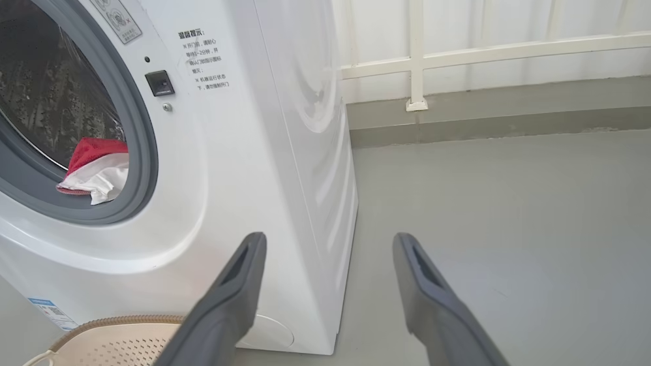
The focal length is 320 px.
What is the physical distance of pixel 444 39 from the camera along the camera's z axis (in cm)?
97.2

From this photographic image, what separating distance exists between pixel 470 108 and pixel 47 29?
103.1cm

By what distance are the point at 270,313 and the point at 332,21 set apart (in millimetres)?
477

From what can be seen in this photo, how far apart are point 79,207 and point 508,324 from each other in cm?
65.4

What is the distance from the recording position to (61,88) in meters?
0.51

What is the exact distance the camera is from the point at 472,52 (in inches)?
37.34

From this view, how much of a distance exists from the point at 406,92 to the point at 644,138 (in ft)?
2.14

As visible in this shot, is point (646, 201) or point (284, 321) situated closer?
point (284, 321)

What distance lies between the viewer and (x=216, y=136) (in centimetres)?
28.5

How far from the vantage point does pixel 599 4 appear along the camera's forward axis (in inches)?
33.99

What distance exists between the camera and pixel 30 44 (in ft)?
1.52

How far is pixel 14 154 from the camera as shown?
0.42 meters

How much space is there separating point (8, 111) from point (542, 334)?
0.84 m

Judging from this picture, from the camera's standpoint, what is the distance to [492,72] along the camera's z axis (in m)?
1.06

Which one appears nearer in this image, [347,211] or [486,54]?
[347,211]

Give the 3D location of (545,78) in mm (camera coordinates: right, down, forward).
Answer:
(713, -338, 1043)

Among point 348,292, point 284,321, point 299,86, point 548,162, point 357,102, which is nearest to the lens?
point 299,86

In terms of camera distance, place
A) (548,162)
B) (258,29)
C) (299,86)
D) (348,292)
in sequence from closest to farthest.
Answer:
(258,29) < (299,86) < (348,292) < (548,162)

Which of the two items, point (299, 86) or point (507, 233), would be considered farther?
point (507, 233)

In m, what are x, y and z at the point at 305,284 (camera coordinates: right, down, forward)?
(-0.024, 0.123, 0.384)

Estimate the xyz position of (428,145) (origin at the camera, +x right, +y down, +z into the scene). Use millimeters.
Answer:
(324, -115, 1016)

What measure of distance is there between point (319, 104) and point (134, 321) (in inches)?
16.77

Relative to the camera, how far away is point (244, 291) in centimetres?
7.7
